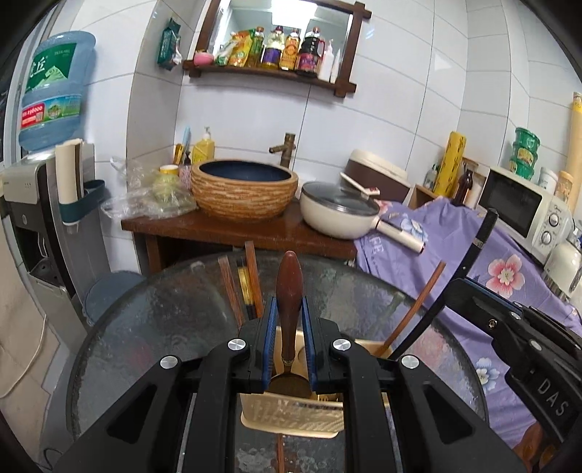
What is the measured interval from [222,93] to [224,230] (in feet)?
2.17

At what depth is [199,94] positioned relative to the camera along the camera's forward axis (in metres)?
0.78

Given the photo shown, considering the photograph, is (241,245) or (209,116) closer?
(241,245)

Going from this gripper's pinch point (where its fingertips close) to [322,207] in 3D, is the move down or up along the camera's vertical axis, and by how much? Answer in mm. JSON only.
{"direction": "up", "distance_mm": 148}

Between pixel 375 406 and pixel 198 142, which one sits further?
pixel 198 142

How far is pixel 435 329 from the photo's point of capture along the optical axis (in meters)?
0.43

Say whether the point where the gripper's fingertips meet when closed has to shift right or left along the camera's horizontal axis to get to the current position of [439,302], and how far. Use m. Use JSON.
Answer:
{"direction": "right", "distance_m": 0.092}

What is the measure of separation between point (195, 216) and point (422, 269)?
765 millimetres

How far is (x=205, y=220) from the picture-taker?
2.214ft

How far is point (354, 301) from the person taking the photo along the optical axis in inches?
19.15

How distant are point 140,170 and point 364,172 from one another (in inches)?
32.38

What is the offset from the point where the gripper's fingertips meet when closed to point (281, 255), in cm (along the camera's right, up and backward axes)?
(-2.5, 0.5, -46.9)

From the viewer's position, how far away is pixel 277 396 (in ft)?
0.46

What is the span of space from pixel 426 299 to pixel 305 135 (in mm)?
838

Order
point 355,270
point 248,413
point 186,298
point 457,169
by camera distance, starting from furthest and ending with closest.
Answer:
point 457,169 → point 355,270 → point 186,298 → point 248,413

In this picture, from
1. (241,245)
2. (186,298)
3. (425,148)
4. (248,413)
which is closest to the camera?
(248,413)

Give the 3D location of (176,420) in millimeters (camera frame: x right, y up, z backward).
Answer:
(-37, -56, -47)

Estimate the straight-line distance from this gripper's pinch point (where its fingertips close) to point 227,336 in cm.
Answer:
27.2

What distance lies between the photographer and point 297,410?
15.3 cm

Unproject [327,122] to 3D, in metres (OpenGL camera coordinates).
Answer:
(0.170, 0.560, -0.910)

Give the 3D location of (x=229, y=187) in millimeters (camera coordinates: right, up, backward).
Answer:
(-173, 160, -603)

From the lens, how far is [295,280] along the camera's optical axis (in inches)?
4.52

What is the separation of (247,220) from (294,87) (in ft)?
2.14

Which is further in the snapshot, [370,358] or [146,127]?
[146,127]

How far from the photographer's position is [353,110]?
0.88m

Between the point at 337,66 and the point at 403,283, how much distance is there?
3.054 ft

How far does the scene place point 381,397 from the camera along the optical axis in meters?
0.05
